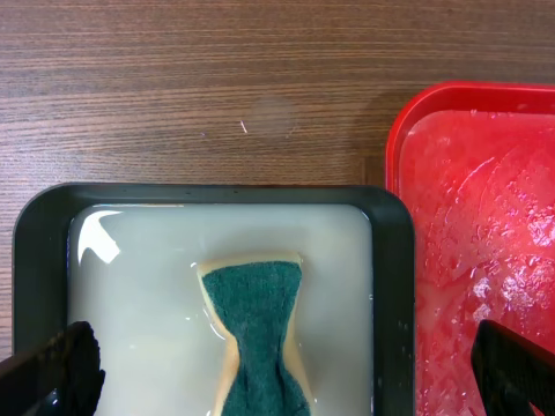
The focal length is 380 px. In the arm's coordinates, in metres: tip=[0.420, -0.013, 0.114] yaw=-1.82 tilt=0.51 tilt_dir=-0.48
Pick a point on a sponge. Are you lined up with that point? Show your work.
Sponge: at (251, 283)
Spot straight below the gripper: (260, 285)
Gap right in the image ≈ -0.005 m
Gap up in the image ≈ 0.001 m
Image right, in the arm's axes = (cos(yaw), sin(yaw)) = (cos(-1.82), sin(-1.82)) = (-0.247, -0.969)
Image up, in the arm's axes = (-sin(yaw), cos(yaw)) = (0.969, -0.247)
Move = gap right × image right + gap up × image up = -0.005 × (-0.247, -0.969) + 0.001 × (0.969, -0.247) = (0.002, 0.005) m
Target = tip + move = (0.420, -0.013) + (0.002, 0.005) = (0.422, -0.008) m
Length of the move = √(0.002² + 0.005²) = 0.005 m
Lined up (within 0.02 m)? 0.005 < 0.02, so yes
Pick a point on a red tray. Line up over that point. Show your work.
Red tray: at (520, 163)
Spot straight below the gripper: (260, 285)
Gap right in the image ≈ 0.168 m
Gap up in the image ≈ 0.071 m
Image right, in the arm's axes = (cos(yaw), sin(yaw)) = (cos(-1.82), sin(-1.82)) = (-0.247, -0.969)
Image up, in the arm's axes = (-sin(yaw), cos(yaw)) = (0.969, -0.247)
Move = gap right × image right + gap up × image up = 0.168 × (-0.247, -0.969) + 0.071 × (0.969, -0.247) = (0.027, -0.180) m
Target = tip + move = (0.420, -0.013) + (0.027, -0.180) = (0.447, -0.193) m
Length of the move = √(0.027² + (-0.180)²) = 0.182 m
Lined up to begin with (within 0.02 m)? 0.182 ≥ 0.02, so no
